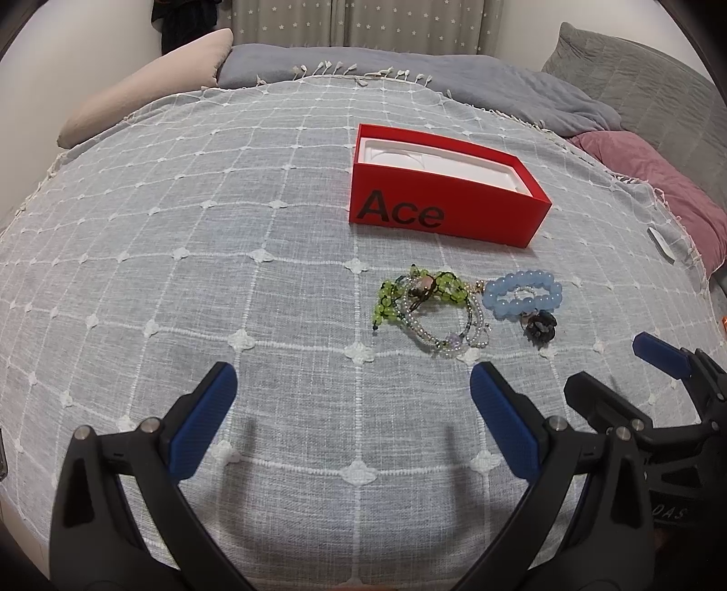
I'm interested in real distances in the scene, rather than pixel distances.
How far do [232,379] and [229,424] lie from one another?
0.150 feet

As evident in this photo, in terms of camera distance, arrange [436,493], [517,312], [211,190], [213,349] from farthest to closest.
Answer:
1. [211,190]
2. [517,312]
3. [213,349]
4. [436,493]

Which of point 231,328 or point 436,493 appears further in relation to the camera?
point 231,328

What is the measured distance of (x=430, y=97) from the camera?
1.815 ft

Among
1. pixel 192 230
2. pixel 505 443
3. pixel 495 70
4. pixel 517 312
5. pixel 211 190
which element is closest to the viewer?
pixel 505 443

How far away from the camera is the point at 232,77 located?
1.929 ft

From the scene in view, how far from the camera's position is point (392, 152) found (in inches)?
9.55

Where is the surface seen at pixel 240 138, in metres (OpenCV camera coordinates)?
(-0.165, -0.220, 0.351)

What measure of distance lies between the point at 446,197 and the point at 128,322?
0.264 m

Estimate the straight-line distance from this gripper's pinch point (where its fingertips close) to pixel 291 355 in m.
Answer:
0.044

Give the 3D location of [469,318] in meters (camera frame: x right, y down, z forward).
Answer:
(0.081, 0.022, 0.182)

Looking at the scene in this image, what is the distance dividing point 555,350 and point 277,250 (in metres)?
0.228

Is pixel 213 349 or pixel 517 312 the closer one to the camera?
pixel 213 349

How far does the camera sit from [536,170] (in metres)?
0.371

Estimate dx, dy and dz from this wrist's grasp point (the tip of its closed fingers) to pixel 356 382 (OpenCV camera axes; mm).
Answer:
(2, 19, 19)

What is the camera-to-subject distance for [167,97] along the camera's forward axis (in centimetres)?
49.6

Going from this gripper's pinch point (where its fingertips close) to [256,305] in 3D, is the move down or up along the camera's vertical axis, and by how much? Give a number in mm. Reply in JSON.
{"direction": "up", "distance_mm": 22}

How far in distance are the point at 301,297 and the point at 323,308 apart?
0.018 m

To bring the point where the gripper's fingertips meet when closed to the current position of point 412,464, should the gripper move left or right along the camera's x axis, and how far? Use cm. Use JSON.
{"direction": "right", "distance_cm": 3.1}

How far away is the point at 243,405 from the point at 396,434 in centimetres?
8.4

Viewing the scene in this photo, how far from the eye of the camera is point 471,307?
0.617ft

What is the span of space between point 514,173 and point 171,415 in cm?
33.5

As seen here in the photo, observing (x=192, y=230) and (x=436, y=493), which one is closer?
(x=436, y=493)

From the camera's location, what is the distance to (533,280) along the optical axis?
0.206 meters

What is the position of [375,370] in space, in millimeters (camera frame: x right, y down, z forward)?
(14, 48, 155)

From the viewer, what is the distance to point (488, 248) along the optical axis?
0.230 meters

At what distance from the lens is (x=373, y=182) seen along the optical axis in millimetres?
202
